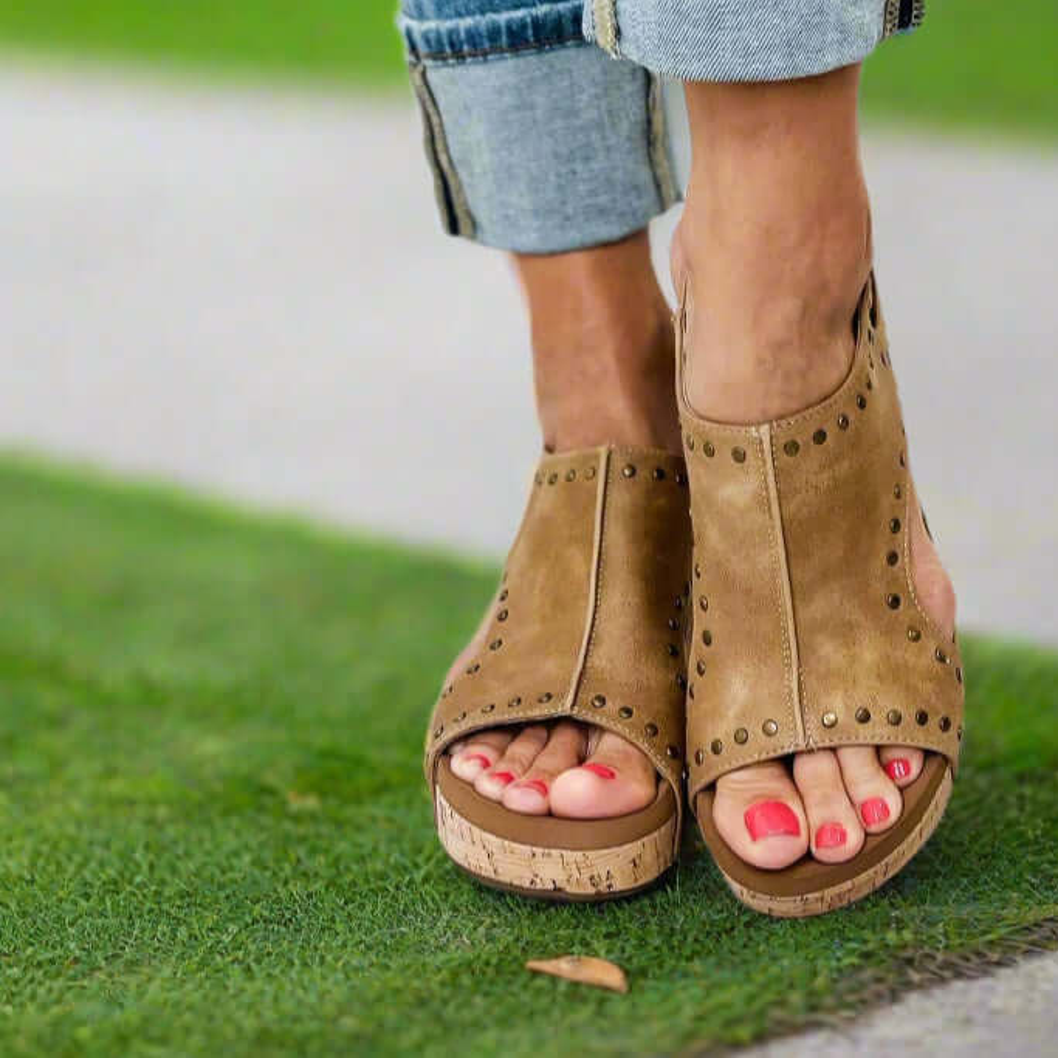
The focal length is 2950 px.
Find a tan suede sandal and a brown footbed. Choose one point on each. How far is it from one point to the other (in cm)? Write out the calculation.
Tan suede sandal: pixel (815, 615), depth: about 112.0 cm
Brown footbed: pixel (820, 872), depth: about 109.0 cm
Offset across the image: about 9.2 cm
Depth offset = 112.0 - 109.0 = 3.0 cm
Distance = sqrt(offset across the image^2 + depth offset^2) = sqrt(9.2^2 + 3.0^2) = 9.7 cm
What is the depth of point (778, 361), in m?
1.108
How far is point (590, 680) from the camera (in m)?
1.167
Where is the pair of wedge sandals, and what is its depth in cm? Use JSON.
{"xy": [713, 638], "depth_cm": 113.3}
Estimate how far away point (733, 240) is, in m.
1.098
